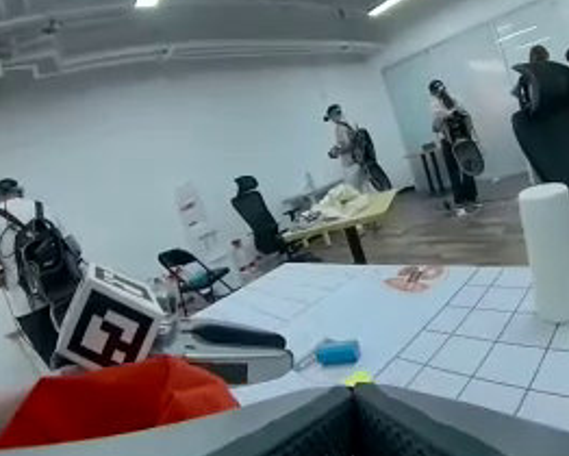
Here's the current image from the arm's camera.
farther of pixel (146, 203) and the container at (105, 402): Pixel (146, 203)
distance from camera to pixel (402, 266): 2.3ft
Euclidean distance pixel (68, 90) to the container at (105, 402): 13.9ft
pixel (468, 72) depth (from camera): 14.0ft
camera range gap pixel (183, 9) over pixel (257, 387): 10.3ft
direct distance pixel (402, 266)–pixel (213, 98): 13.2ft
pixel (213, 98) to pixel (68, 90) depth separation: 2.7ft
